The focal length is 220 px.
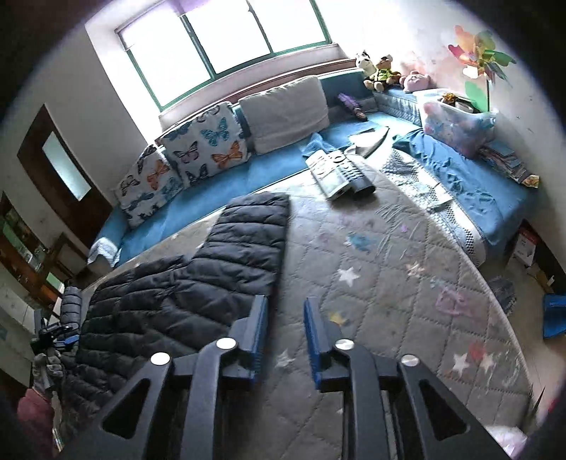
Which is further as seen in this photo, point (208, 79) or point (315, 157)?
point (208, 79)

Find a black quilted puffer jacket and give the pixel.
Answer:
(184, 297)

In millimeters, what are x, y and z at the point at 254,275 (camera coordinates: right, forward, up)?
(-40, 278, -39)

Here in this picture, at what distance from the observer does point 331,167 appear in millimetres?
418

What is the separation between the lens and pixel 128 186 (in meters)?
1.463

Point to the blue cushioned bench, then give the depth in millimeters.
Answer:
(219,188), 1339 millimeters

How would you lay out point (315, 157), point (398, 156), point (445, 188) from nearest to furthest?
1. point (315, 157)
2. point (445, 188)
3. point (398, 156)

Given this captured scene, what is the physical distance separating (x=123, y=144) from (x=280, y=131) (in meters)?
1.423

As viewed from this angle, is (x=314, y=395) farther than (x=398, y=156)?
No

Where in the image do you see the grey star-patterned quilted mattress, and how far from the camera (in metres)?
[389,283], 0.256 metres

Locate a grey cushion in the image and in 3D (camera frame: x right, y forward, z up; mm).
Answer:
(287, 110), at (13, 1358, 984)

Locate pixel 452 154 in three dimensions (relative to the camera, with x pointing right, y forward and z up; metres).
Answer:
(0.799, 0.737, 0.436)

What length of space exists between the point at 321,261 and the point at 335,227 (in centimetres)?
6.8

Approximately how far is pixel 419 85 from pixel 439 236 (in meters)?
1.388

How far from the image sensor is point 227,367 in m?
0.068

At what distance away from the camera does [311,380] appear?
210mm

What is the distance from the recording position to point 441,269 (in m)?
0.236

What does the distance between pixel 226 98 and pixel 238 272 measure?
1.869 meters

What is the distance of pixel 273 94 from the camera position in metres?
1.305

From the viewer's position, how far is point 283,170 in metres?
1.202

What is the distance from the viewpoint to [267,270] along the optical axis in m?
0.288
